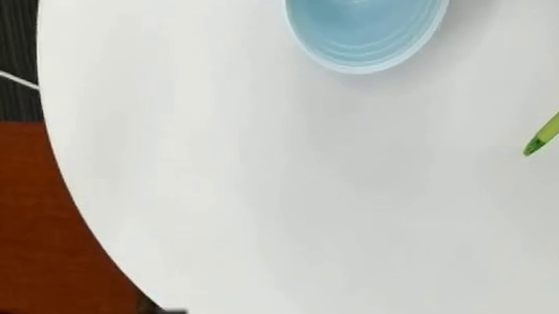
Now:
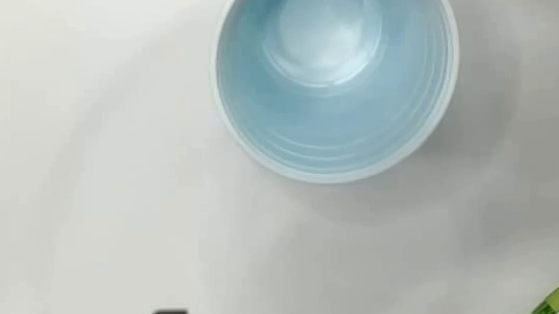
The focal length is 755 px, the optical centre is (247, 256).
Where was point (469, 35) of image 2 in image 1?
out of view
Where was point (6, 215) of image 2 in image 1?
[123, 120]
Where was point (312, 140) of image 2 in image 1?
[353, 41]
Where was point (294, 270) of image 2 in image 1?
[343, 135]
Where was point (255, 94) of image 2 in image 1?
[308, 10]
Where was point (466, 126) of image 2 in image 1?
[465, 8]
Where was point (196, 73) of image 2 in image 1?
out of view
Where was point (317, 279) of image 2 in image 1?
[360, 140]
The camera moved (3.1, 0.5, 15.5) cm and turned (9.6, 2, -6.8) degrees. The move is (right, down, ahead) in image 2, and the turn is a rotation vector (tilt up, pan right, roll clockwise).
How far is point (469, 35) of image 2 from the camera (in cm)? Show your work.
In image 1: out of view, so can't triangulate
Estimated depth ≈ 39.9 cm
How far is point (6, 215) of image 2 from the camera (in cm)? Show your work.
In image 1: (123, 120)
Lens distortion: small
Without the rotation = (123, 120) rotated by (-9.6, -2, 6.8) degrees = (108, 232)
Disparity in x = 108 − 6 = 102 px
Pixels from centre = 108 − 247 = -139 px
Depth = (focal length × move right − pixels from centre × move ahead) / disparity = (755 × 3.1 − (-139) × 15.5) / 102 = (2340.5 − (-2154.5)) / 102 = 4495 / 102 = 44.1 cm
